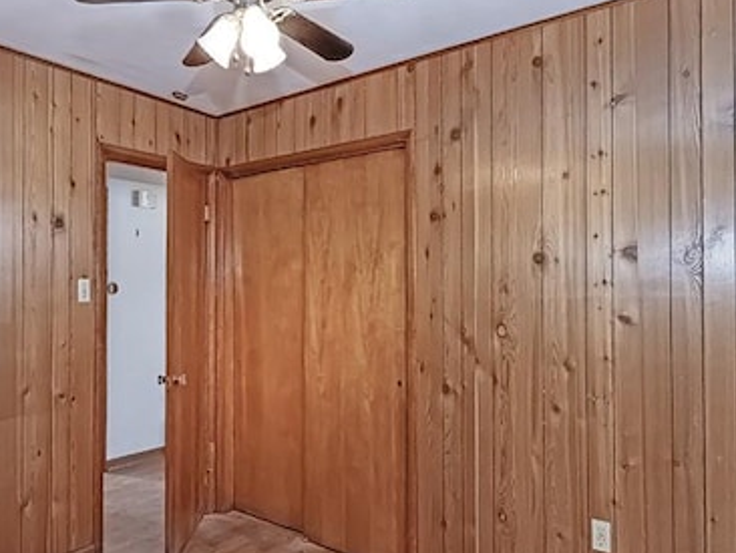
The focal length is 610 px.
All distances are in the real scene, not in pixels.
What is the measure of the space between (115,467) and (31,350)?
2.22 m

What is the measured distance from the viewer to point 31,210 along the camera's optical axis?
273cm

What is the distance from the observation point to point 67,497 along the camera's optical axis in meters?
2.82

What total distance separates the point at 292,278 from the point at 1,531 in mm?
1956

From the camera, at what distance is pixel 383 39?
9.06 ft

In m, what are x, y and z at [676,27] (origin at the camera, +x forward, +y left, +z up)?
(2.43, -1.09, 0.89)

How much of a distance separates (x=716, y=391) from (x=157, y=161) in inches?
112

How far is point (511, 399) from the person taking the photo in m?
2.68

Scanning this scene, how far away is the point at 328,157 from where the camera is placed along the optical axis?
11.1 ft

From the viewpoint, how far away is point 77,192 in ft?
9.69

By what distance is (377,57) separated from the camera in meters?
2.98

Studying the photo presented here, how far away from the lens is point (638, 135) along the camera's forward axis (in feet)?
8.15

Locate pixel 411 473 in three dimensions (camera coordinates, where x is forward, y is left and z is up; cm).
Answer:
(295, -20, -96)

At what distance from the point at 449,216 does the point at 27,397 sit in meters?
2.16

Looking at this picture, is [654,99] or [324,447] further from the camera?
[324,447]

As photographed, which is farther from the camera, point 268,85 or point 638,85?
point 268,85

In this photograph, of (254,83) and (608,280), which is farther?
(254,83)

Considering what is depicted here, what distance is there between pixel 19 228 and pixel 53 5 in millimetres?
1002

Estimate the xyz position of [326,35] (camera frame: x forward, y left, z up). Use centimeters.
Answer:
(192, 14, 74)

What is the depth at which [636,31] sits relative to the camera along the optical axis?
2.51 m

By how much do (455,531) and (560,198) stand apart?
1541 mm
